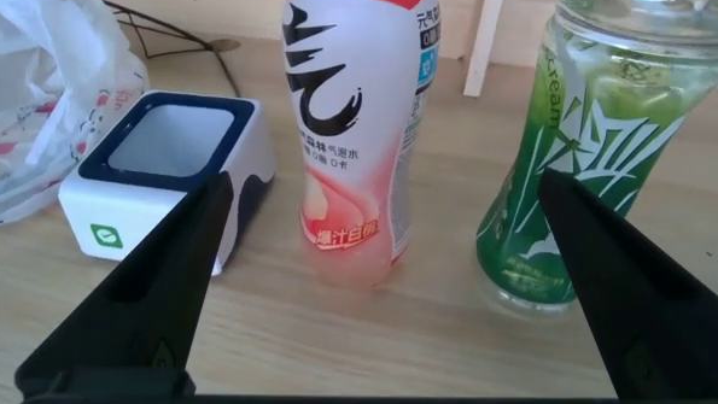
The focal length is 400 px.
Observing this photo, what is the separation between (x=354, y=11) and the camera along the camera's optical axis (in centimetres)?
13.4

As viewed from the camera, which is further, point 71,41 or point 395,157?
point 71,41

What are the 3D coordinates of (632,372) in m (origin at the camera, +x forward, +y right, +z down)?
(0.081, 0.056, 0.035)

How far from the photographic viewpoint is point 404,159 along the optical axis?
0.190 meters

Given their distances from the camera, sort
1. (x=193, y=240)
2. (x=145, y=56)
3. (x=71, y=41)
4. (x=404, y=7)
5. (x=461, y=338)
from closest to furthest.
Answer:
(x=193, y=240), (x=404, y=7), (x=461, y=338), (x=71, y=41), (x=145, y=56)

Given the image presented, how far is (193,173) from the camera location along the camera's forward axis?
0.777 ft

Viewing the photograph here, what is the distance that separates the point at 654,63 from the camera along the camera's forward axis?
5.04 inches

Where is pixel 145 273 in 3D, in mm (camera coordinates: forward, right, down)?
(84, -45, 15)

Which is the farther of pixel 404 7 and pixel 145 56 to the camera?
pixel 145 56

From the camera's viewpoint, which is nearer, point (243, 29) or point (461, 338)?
point (461, 338)

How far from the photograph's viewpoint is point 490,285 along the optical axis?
9.27 inches

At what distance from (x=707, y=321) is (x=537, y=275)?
14.4cm

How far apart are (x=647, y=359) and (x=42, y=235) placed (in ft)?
1.115

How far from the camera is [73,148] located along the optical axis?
319 millimetres

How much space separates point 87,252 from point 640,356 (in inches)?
11.38

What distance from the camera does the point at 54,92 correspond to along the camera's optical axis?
42.1cm

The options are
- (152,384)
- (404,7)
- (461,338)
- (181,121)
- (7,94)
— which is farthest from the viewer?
(7,94)

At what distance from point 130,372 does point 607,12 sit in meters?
0.164

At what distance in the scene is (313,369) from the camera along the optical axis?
21.0 centimetres

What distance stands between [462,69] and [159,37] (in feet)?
1.356

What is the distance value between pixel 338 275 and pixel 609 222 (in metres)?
0.159

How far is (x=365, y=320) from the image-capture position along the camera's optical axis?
232 millimetres

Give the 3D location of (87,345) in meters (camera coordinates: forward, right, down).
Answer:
(0.067, -0.045, 0.024)
